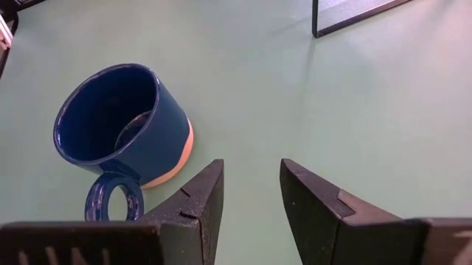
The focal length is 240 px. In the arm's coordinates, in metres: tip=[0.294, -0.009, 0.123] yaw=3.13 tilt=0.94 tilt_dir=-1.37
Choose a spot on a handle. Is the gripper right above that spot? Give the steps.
Handle: at (112, 179)
Going straight down, the gripper lands at: (285, 225)
Error right in the picture ≈ -0.130 m
Error up in the picture ≈ 0.028 m
Picture right, in the arm's axes = (cos(yaw), sin(yaw)) = (cos(3.13), sin(3.13)) = (-1.000, 0.012)
Picture up, in the arm's axes = (-sin(yaw), cos(yaw)) = (-0.012, -1.000)
Move = error right · picture right + error up · picture up = -0.130 · (-1.000, 0.012) + 0.028 · (-0.012, -1.000) = (0.130, -0.030) m
Goal = tip + move = (0.294, -0.009) + (0.130, -0.030) = (0.424, -0.039) m
Distance to move = √(0.130² + (-0.030)²) = 0.133 m
Lined up (within 0.02 m)? 0.133 ≥ 0.02, so no
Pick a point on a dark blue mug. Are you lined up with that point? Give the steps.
Dark blue mug: at (123, 132)
Going straight down, the gripper lands at: (285, 225)
Error right in the picture ≈ -0.177 m
Error up in the picture ≈ 0.108 m
Picture right, in the arm's axes = (cos(yaw), sin(yaw)) = (cos(3.13), sin(3.13)) = (-1.000, 0.012)
Picture up, in the arm's axes = (-sin(yaw), cos(yaw)) = (-0.012, -1.000)
Move = error right · picture right + error up · picture up = -0.177 · (-1.000, 0.012) + 0.108 · (-0.012, -1.000) = (0.176, -0.110) m
Goal = tip + move = (0.294, -0.009) + (0.176, -0.110) = (0.470, -0.119) m
Distance to move = √(0.176² + (-0.110)²) = 0.208 m
Lined up (within 0.02 m)? 0.208 ≥ 0.02, so no
